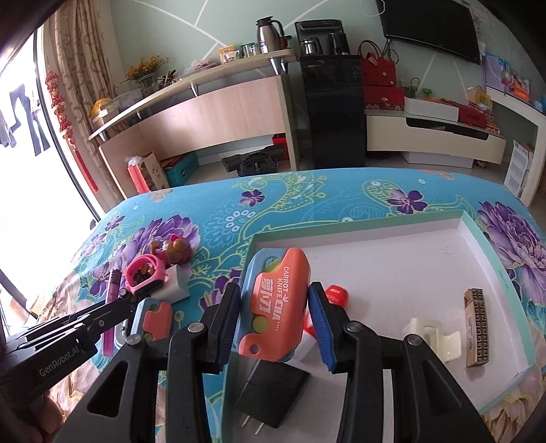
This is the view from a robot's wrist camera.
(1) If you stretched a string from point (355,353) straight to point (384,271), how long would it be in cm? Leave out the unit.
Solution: 16.1
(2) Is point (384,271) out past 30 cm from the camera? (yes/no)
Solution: no
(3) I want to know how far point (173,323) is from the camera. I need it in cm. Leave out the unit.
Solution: 20.6
